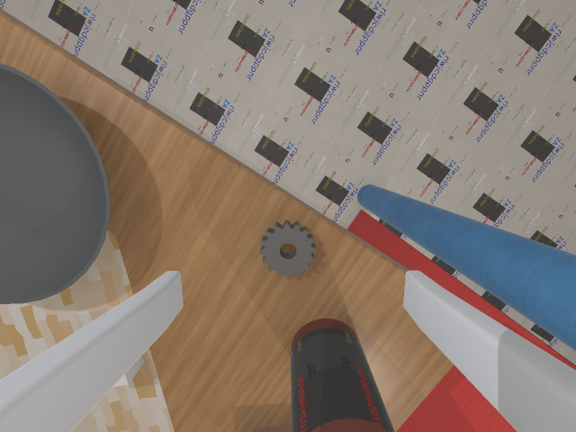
Prompt: Where along the depth axis is the point at <458, 333>, counting from the camera?
Response: 86 millimeters

Prompt: the point at <569, 193> further from lens than the bowl at <46, 193>
Response: Yes

Prompt: I need to know which of the point at <416, 77> and the point at <44, 203> is farther from the camera.
Response: The point at <416, 77>

Prompt: Tell me the distance between the camera and the gear at <291, 258>.
Response: 241 millimeters

Prompt: Work out how far the point at <44, 203> is from the point at <458, 333>.
Response: 300 millimeters

Prompt: Who's farther from the camera here, the point at <108, 158> or the point at <559, 50>?
Response: The point at <559, 50>

